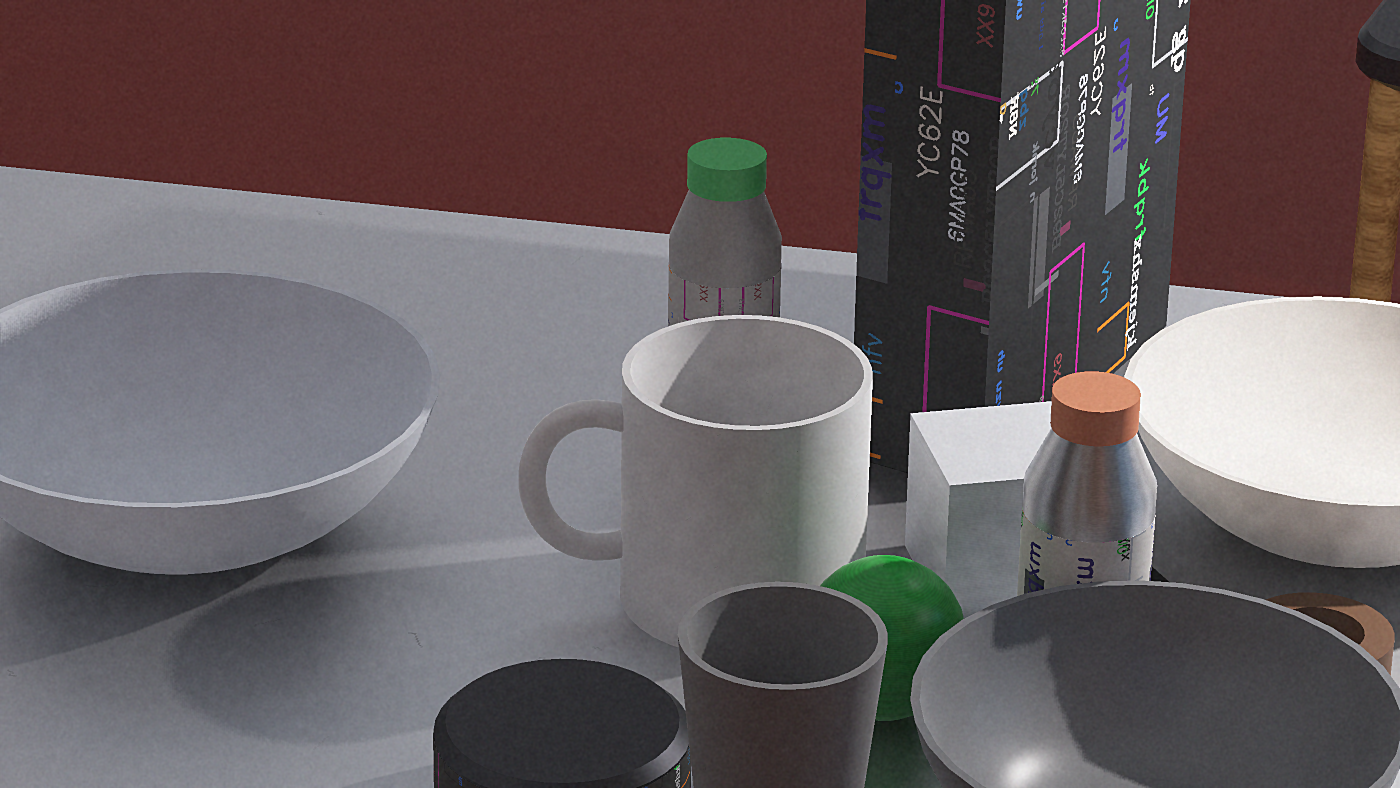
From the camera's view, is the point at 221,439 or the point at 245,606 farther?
the point at 221,439

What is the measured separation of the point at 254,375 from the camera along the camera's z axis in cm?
163.9

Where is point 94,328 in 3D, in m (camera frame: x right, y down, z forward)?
(-0.233, -0.025, 1.633)

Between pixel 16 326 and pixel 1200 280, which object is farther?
pixel 1200 280

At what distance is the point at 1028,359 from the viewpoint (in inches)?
63.71

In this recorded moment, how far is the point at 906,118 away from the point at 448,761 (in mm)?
324

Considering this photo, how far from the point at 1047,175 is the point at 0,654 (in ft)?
1.39

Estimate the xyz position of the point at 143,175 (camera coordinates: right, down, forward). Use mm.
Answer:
(-486, -191, 3711)

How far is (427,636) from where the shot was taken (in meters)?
1.51

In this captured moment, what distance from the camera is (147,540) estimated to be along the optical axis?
1.49 m

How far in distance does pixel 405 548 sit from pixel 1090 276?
292 mm

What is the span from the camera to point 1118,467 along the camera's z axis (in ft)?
4.72

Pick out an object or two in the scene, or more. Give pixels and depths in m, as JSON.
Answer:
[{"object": "mug", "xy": [722, 476], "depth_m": 1.469}]

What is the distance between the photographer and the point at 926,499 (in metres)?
1.54

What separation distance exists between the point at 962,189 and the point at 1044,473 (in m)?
0.15

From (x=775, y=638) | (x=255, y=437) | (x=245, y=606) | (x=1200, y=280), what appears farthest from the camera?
(x=1200, y=280)

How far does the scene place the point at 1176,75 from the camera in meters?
1.68

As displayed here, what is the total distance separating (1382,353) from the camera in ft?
5.40
